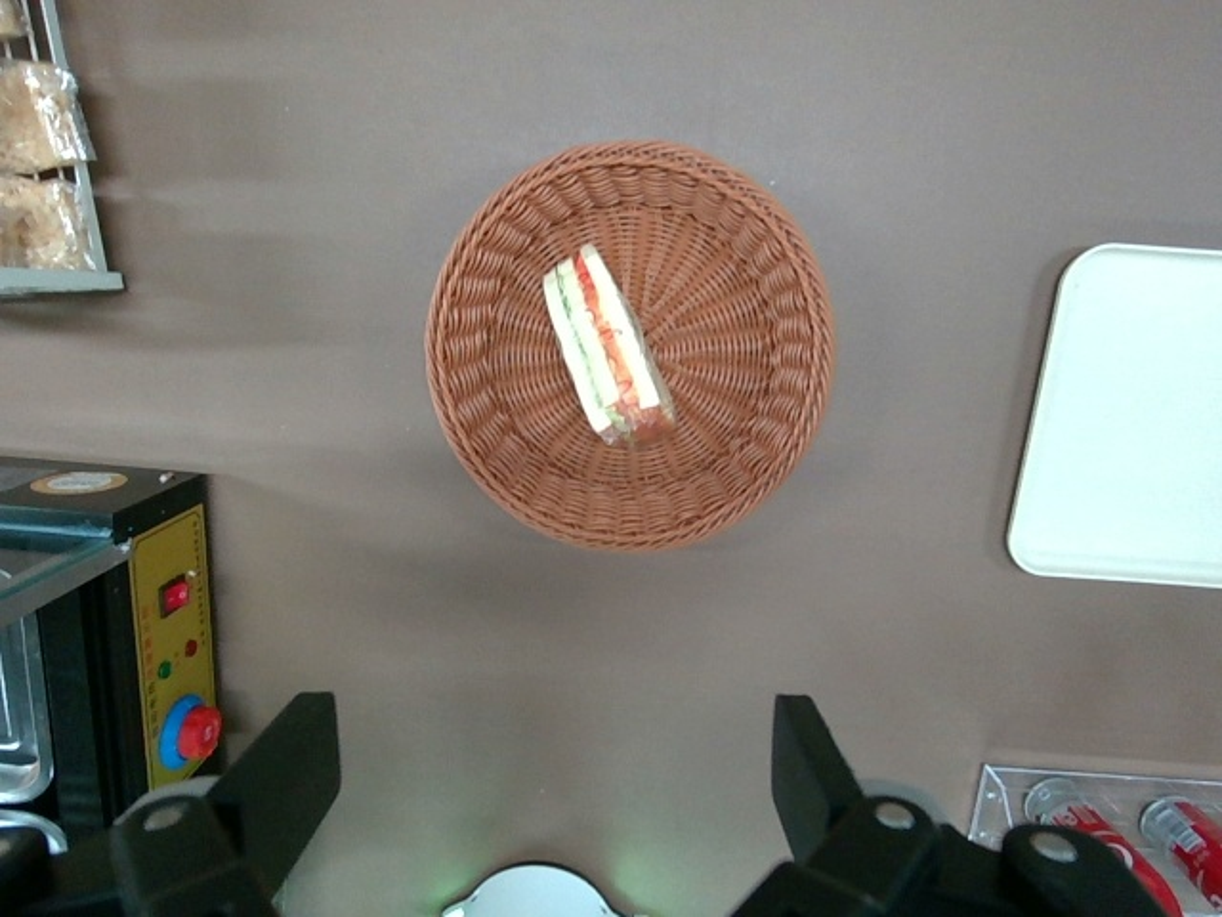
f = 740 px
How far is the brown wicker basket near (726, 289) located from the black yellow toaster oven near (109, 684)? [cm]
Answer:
53.3 cm
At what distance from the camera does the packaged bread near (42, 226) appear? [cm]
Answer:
52.8 cm
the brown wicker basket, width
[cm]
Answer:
29.0 cm
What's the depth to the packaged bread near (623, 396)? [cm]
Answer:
46.9 cm
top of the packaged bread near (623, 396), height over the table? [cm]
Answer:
13.1 cm
